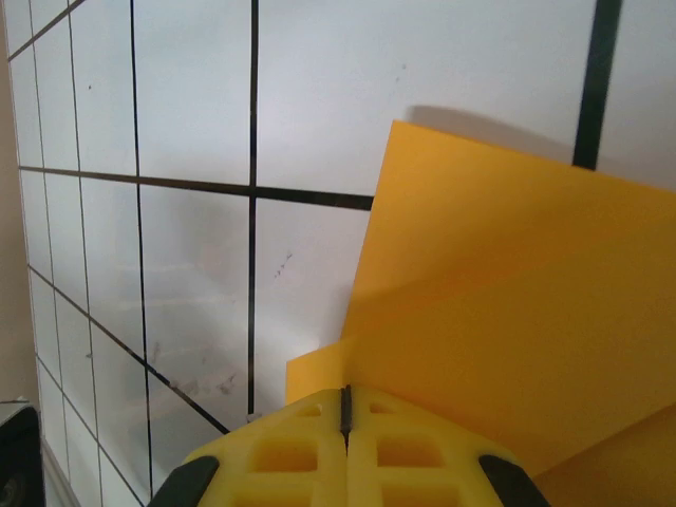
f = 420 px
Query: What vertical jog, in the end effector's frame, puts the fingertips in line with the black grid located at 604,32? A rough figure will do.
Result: 3 inches up
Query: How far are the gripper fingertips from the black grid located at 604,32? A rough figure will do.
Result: approx. 3 inches
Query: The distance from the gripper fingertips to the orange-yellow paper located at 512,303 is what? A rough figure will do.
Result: approx. 2 inches
